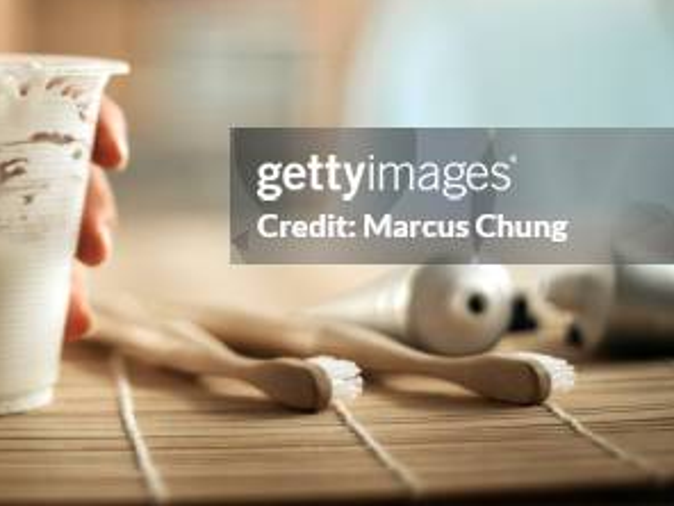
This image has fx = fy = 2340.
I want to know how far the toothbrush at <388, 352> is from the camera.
23.7 in
